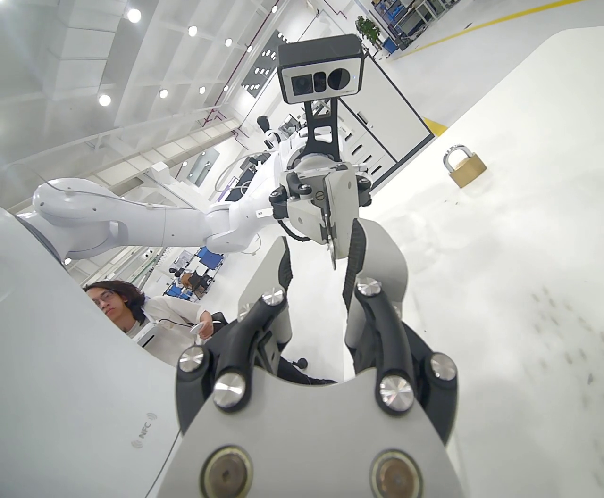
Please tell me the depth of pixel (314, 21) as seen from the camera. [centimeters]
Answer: 521.5 cm
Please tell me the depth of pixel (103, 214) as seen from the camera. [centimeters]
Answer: 39.2 cm
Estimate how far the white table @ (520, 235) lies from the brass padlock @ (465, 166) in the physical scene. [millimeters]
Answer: 148 mm
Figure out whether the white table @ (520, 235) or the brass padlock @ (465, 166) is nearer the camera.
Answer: the white table
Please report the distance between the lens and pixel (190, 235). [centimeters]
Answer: 49.5 cm
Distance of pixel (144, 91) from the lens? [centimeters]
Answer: 395.4 cm
